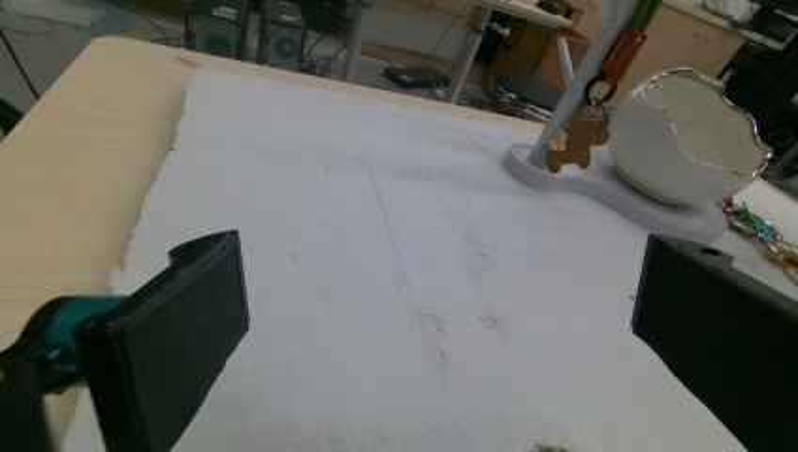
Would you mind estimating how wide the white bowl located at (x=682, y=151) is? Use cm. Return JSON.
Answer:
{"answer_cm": 12.7}
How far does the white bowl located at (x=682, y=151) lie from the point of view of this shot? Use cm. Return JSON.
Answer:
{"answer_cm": 34.3}
